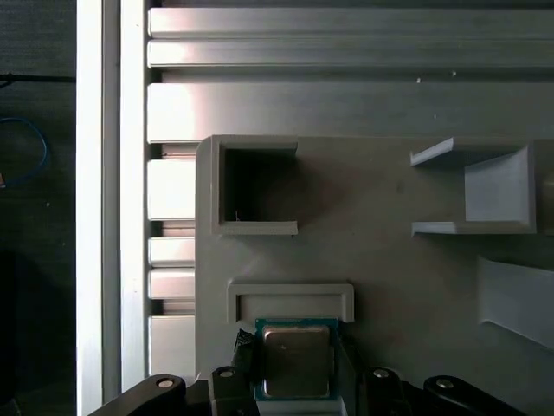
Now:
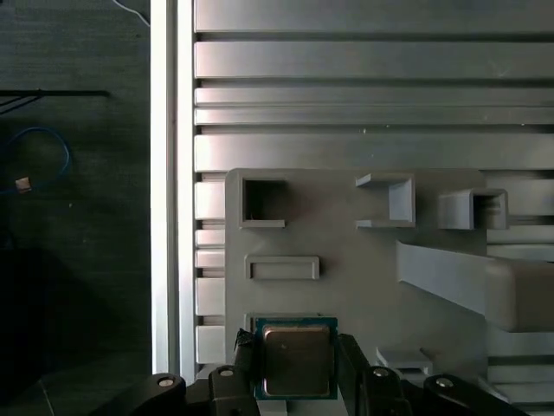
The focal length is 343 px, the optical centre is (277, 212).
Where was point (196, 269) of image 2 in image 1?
[150, 301]
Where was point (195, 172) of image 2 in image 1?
[148, 143]
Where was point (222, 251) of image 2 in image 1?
[192, 273]
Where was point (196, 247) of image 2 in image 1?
[149, 266]
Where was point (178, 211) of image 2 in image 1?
[121, 209]
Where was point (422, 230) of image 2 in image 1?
[520, 238]
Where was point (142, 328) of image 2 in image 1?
hidden
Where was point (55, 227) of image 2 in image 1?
[31, 228]
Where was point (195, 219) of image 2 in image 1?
[148, 220]
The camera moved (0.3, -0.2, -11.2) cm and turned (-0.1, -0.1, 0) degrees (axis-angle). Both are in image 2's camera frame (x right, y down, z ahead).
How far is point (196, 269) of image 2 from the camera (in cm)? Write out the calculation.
Same point in image 1: (150, 301)
Lens distortion: small
Corrected for the turn = (150, 301) rotated by (0.1, 0.1, 0) degrees = (151, 300)
Disparity in x = 151 - 196 = -45 px
Pixels from centre = 151 - 277 = -126 px
Depth = (focal length · move right - pixels from centre · move ahead) / disparity = (343 · 0.3 - (-126) · (-11.2)) / (-45) = (102.9 - 1411.2) / (-45) = -1308.3 / (-45) = 29.1 cm
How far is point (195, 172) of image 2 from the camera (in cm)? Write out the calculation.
Same point in image 1: (148, 143)
Lens distortion: small
Corrected for the turn = (148, 143) rotated by (0.1, 0.1, 0) degrees = (149, 142)
Disparity in x = 149 - 195 = -46 px
Pixels from centre = 149 - 277 = -128 px
Depth = (focal length · move right - pixels from centre · move ahead) / disparity = (343 · 0.3 - (-128) · (-11.2)) / (-46) = (102.9 - 1433.6) / (-46) = -1330.7 / (-46) = 28.9 cm
